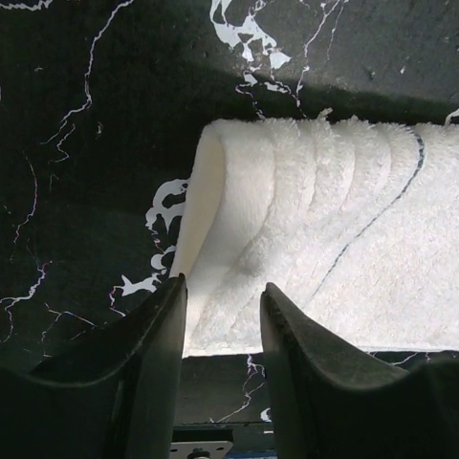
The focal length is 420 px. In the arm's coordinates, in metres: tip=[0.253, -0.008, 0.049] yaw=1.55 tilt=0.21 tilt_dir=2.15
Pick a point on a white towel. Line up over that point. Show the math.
White towel: pixel (444, 238)
Spot straight below the gripper: (217, 269)
Offset right in the image ≈ 0.106 m
Offset up in the image ≈ -0.016 m (measured parallel to the ground, though from here the point appears above the landing spot)
Image right, in the arm's axes = (cos(yaw), sin(yaw)) = (cos(1.55), sin(1.55)) = (0.021, 1.000)
Image up, in the arm's axes = (-sin(yaw), cos(yaw)) = (-1.000, 0.021)
Move = offset right × image right + offset up × image up = 0.106 × (0.021, 1.000) + (-0.016) × (-1.000, 0.021) = (0.018, 0.106) m
New position = tip + move = (0.253, -0.008) + (0.018, 0.106) = (0.271, 0.098) m
Length of the move = √(0.018² + 0.106²) = 0.108 m
Lined up before moving (within 0.02 m)? 0.108 ≥ 0.02, so no
